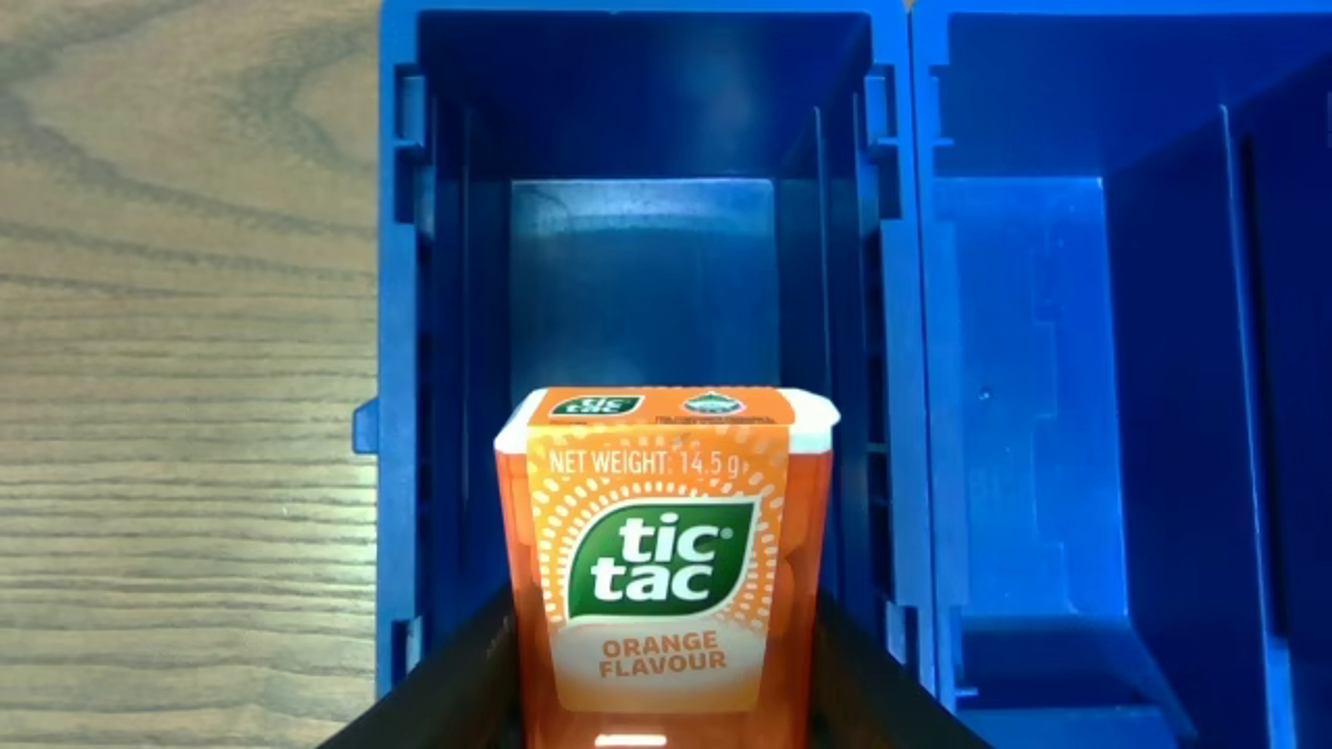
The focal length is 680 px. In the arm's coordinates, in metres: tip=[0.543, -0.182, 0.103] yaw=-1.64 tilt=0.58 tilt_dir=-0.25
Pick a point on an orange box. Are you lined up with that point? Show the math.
Orange box: at (662, 479)
Going straight down, the gripper lands at: (653, 625)
Error right in the picture ≈ -0.002 m
Error up in the picture ≈ 0.022 m
Picture right, in the arm's axes = (cos(yaw), sin(yaw)) = (cos(-1.64), sin(-1.64)) = (-0.069, -0.998)
Picture up, in the arm's axes = (-sin(yaw), cos(yaw)) = (0.998, -0.069)
Move = error right × picture right + error up × picture up = -0.002 × (-0.069, -0.998) + 0.022 × (0.998, -0.069) = (0.022, 0.000) m
Goal = tip + move = (0.543, -0.182) + (0.022, 0.000) = (0.565, -0.182) m
Length of the move = √(0.022² + 0.000²) = 0.022 m
Lined up (within 0.02 m)? 0.022 ≥ 0.02, so no
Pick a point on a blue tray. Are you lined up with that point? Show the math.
Blue tray: at (1126, 144)
Going straight down, the gripper lands at: (653, 625)
Error right in the picture ≈ 0.131 m
Error up in the picture ≈ 0.110 m
Picture right, in the arm's axes = (cos(yaw), sin(yaw)) = (cos(-1.64), sin(-1.64)) = (-0.069, -0.998)
Picture up, in the arm's axes = (-sin(yaw), cos(yaw)) = (0.998, -0.069)
Move = error right × picture right + error up × picture up = 0.131 × (-0.069, -0.998) + 0.110 × (0.998, -0.069) = (0.101, -0.138) m
Goal = tip + move = (0.543, -0.182) + (0.101, -0.138) = (0.644, -0.320) m
Length of the move = √(0.101² + (-0.138)²) = 0.171 m
Lined up (within 0.02 m)? 0.171 ≥ 0.02, so no
